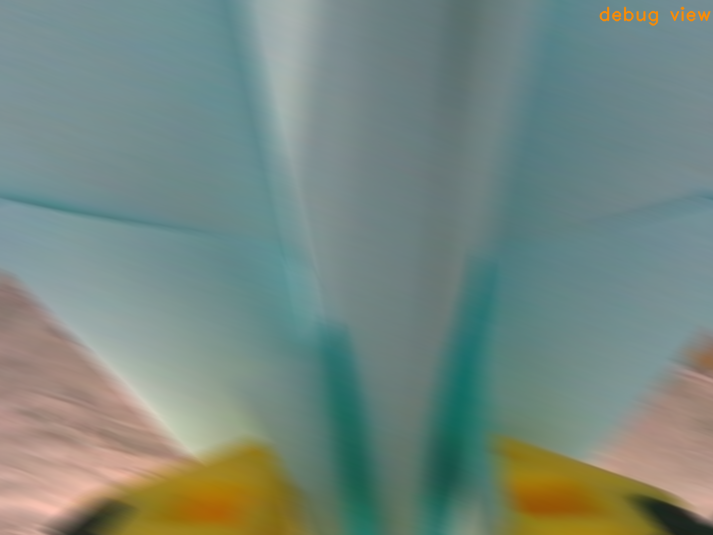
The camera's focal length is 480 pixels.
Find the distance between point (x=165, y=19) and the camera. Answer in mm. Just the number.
75
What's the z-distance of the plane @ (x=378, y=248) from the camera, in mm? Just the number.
78
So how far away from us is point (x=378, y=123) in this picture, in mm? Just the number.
74
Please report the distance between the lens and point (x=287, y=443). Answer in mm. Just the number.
76
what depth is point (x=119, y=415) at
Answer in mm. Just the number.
92
